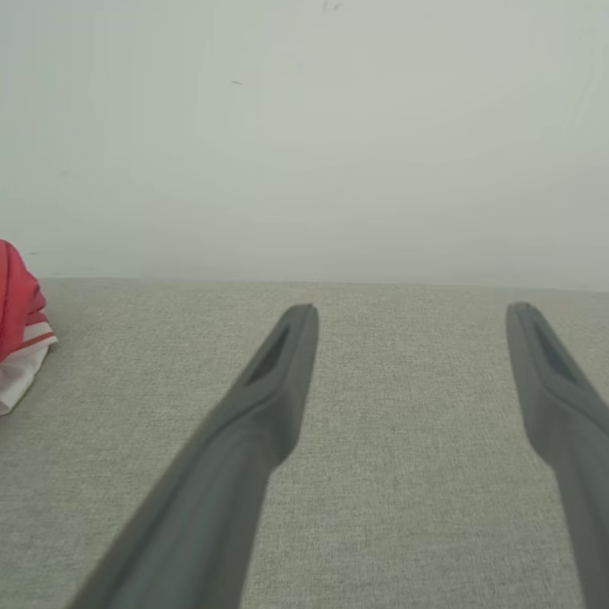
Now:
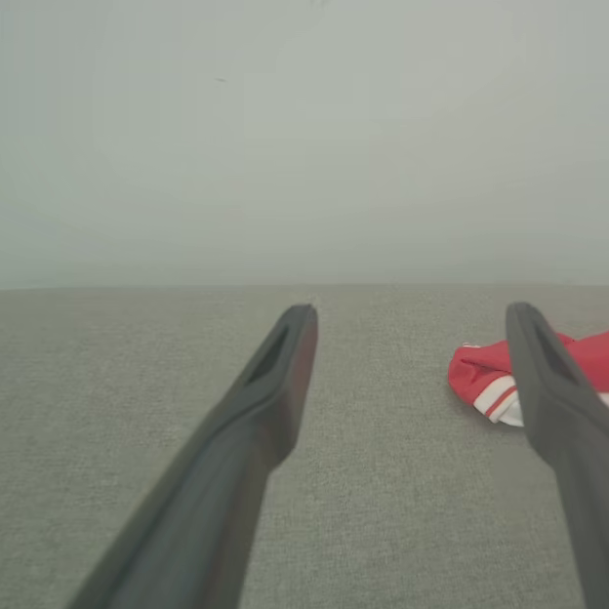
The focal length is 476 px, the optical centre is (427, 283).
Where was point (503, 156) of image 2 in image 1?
[513, 161]
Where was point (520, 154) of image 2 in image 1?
[531, 159]
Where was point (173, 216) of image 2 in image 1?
[187, 214]
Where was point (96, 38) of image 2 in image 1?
[118, 41]
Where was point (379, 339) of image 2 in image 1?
[375, 333]
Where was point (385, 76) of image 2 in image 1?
[395, 80]
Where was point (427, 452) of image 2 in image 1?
[411, 443]
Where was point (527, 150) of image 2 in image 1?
[538, 155]
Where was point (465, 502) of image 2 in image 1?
[444, 493]
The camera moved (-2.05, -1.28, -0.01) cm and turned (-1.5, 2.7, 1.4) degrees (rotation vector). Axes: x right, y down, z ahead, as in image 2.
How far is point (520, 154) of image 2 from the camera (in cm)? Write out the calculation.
In image 1: (531, 159)
Lens distortion: small
With the camera's turn undone = (531, 159) rotated by (1.5, -2.7, -1.4) degrees = (505, 145)
Shift in x = 505 - 520 = -15 px
Pixels from centre = 505 - 427 = 78 px
Depth = (focal length * move right - pixels from centre * move ahead) / shift = (476 * (-2.05) - 78 * (-0.01)) / (-15) = (-975.8 - (-0.78)) / (-15) = -975.02 / (-15) = 65.0 cm
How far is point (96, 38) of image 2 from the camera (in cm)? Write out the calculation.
In image 1: (118, 41)
Lens distortion: too large to triangulate
Depth by eye ~ 49.0 cm
